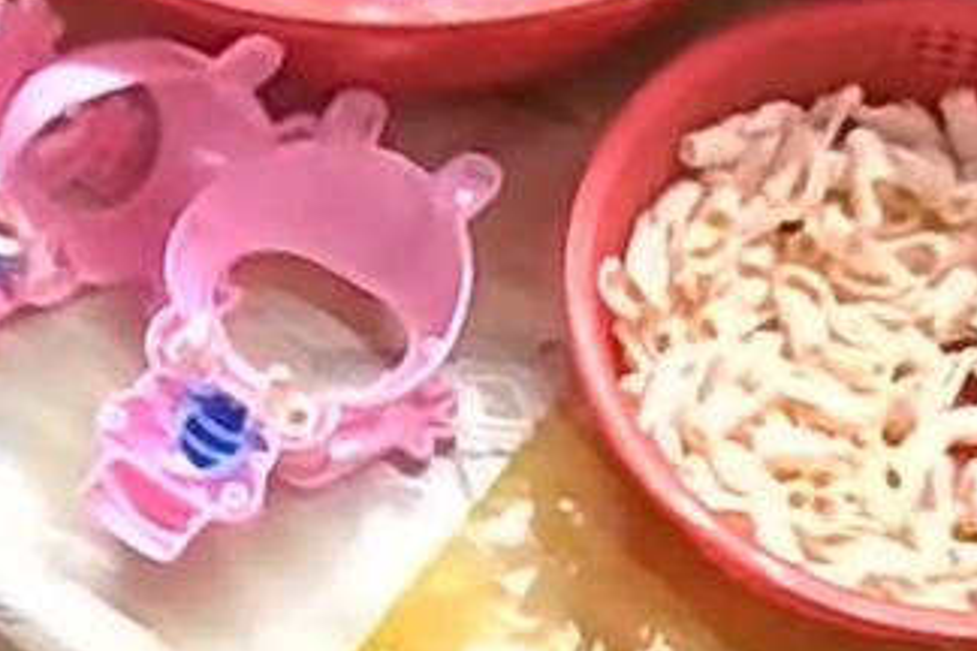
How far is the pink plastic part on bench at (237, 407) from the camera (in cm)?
39.4
